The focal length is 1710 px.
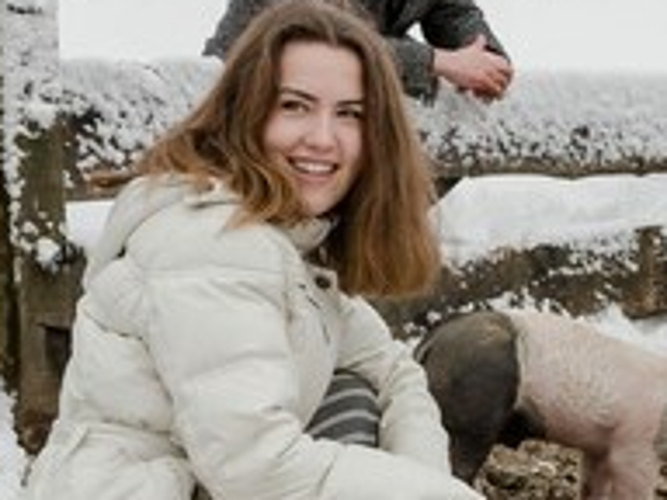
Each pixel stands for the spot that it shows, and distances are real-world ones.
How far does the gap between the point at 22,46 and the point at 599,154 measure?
183cm

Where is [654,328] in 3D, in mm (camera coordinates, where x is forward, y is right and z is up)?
(5479, 1040, -254)

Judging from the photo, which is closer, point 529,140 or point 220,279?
point 220,279

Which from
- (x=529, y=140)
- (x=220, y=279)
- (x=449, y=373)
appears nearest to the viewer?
(x=220, y=279)

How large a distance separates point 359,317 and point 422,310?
1.65 m

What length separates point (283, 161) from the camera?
116 inches

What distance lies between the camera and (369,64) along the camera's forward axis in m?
3.01

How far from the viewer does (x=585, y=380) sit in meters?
4.39

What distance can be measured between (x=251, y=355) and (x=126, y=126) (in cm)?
181

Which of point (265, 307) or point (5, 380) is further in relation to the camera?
point (5, 380)

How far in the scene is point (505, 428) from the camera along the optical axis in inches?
173

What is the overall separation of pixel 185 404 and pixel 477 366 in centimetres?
164

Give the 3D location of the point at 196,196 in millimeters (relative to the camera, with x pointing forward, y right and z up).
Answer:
(2892, -222, 88)

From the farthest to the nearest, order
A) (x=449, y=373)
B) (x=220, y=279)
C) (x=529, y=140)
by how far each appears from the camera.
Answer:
1. (x=529, y=140)
2. (x=449, y=373)
3. (x=220, y=279)

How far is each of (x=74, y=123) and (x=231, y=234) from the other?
1653mm

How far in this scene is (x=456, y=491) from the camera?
2.91 m

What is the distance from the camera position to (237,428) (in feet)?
8.89

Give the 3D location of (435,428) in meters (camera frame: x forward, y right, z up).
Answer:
(3.24, 0.19, -0.34)

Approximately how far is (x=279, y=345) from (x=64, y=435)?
42 cm

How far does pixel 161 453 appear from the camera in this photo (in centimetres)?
287

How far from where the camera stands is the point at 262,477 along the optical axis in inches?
107

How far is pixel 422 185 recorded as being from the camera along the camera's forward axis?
309 centimetres
